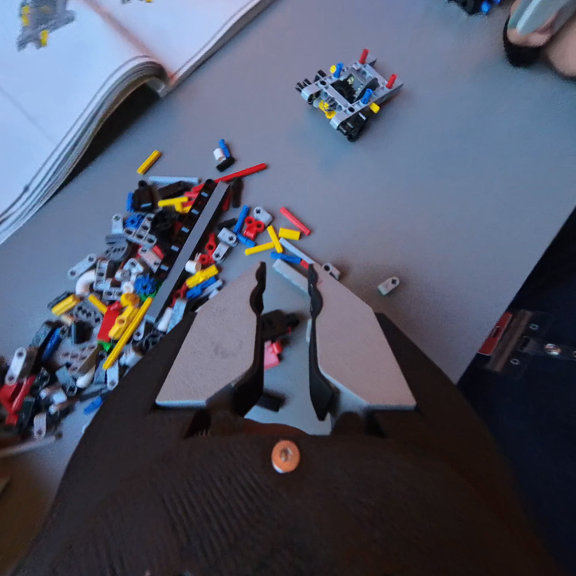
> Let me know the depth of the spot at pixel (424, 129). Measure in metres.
Maybe 0.214 metres.
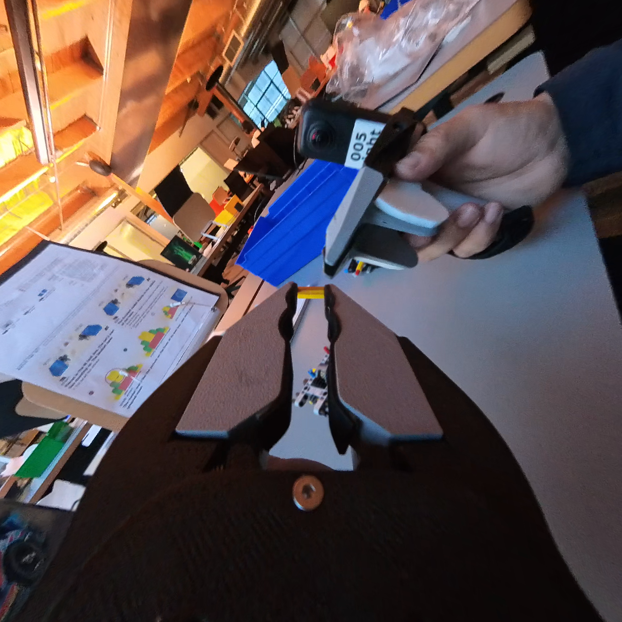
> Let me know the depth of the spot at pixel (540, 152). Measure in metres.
Maybe 0.177 metres.
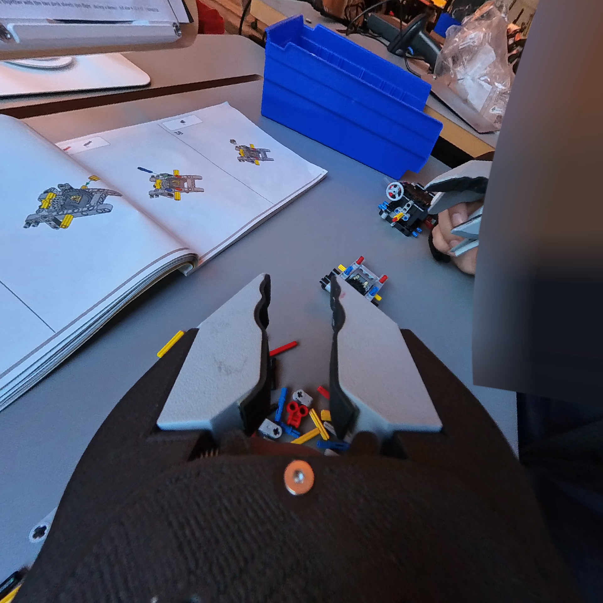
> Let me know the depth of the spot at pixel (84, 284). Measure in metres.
Maybe 0.169 metres.
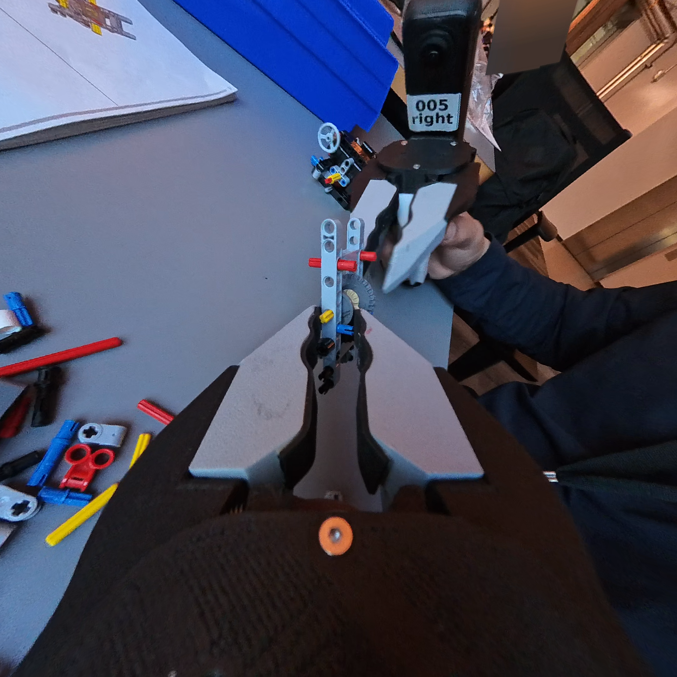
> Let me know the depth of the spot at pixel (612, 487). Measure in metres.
Maybe 0.202 metres.
